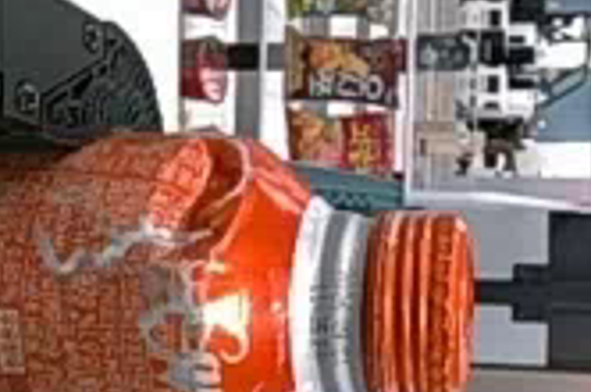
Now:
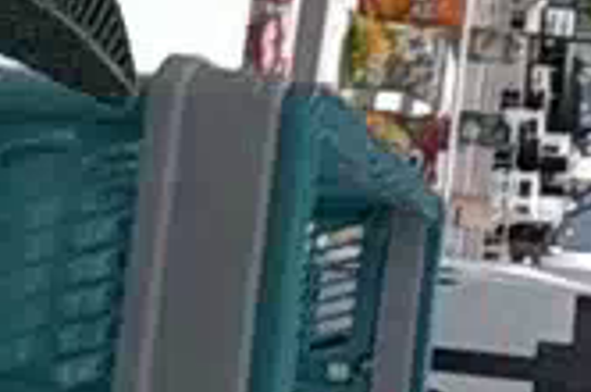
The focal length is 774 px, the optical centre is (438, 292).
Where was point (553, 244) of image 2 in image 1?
[526, 136]
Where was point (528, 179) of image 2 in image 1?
[496, 74]
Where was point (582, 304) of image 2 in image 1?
[555, 221]
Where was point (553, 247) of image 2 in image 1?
[526, 140]
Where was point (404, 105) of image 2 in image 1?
[359, 29]
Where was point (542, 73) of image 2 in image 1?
out of view
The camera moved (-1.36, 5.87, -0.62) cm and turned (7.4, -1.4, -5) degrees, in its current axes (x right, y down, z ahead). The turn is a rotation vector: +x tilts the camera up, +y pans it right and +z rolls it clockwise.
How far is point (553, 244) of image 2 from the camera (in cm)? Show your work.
Same point in image 1: (526, 136)
Lens distortion: small
Without the rotation = (526, 136) rotated by (-7.4, 1.4, 5) degrees = (552, 246)
Parallax in y = 246 − 244 = 2 px, too small to triangulate
Depth by eye ≈ 670.2 cm
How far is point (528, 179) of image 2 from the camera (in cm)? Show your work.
Same point in image 1: (496, 74)
Lens distortion: small
Without the rotation = (496, 74) rotated by (-7.4, 1.4, 5) degrees = (527, 185)
Parallax in y = 185 − 179 = 6 px, too small to triangulate
Depth by eye ≈ 662.0 cm
